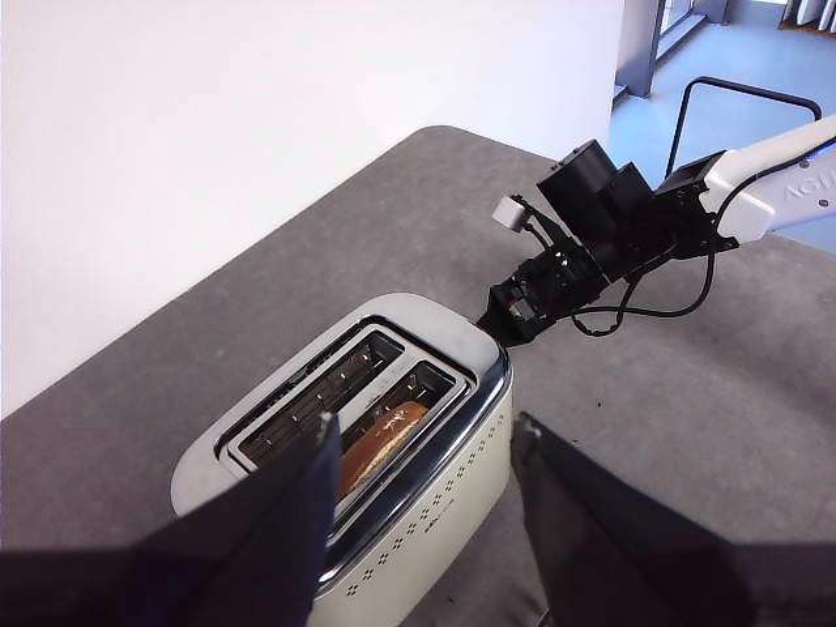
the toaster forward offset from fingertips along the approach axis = 32.2 centimetres
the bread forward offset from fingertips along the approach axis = 25.0 centimetres
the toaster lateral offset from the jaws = left: 2.1 centimetres
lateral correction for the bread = left
